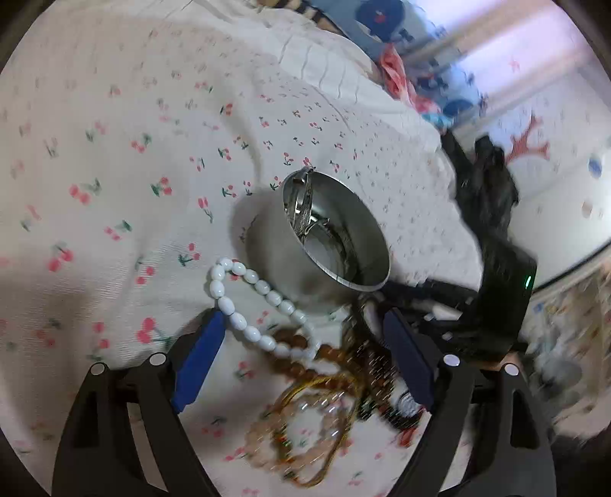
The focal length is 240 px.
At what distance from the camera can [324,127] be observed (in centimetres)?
28.7

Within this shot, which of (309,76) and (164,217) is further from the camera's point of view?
(309,76)

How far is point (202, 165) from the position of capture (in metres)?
0.133

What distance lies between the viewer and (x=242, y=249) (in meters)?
0.150

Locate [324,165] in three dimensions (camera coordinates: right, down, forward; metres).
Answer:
(0.023, -0.095, 0.254)

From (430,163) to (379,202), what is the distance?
504 millimetres

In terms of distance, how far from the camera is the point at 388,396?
155 millimetres

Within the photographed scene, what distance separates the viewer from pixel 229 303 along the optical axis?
11.8cm

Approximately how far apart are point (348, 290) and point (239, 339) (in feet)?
0.228

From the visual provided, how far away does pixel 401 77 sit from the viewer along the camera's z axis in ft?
2.192

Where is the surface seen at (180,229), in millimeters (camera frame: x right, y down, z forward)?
(-64, -10, 110)

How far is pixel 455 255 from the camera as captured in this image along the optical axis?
1.578ft

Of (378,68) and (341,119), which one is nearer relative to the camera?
(341,119)

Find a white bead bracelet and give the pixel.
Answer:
(256,302)

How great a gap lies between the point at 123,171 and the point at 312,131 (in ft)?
0.748

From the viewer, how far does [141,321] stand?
3.13 inches

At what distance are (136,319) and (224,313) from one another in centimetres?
4.7

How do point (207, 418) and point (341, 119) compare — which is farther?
point (341, 119)
